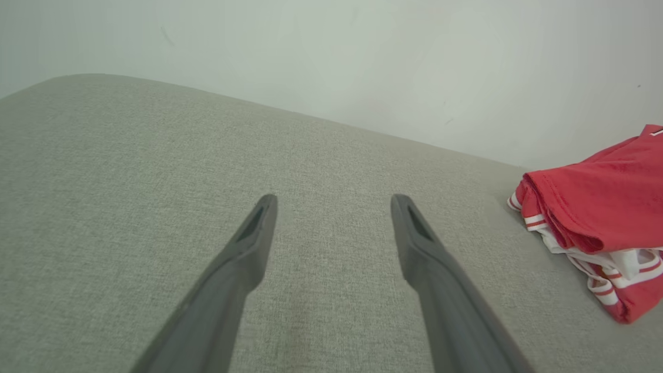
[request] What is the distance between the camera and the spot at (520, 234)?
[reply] approximately 28.9 centimeters
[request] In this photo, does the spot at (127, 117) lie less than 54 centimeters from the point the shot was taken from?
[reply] yes
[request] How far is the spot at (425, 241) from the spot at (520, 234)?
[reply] approximately 26.8 centimeters
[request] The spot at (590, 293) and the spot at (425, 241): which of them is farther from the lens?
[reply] the spot at (590, 293)
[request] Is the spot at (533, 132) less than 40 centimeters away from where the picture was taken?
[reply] no
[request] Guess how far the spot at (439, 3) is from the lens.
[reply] approximately 46.8 centimeters
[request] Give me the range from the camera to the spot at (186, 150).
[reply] approximately 25.5 centimeters
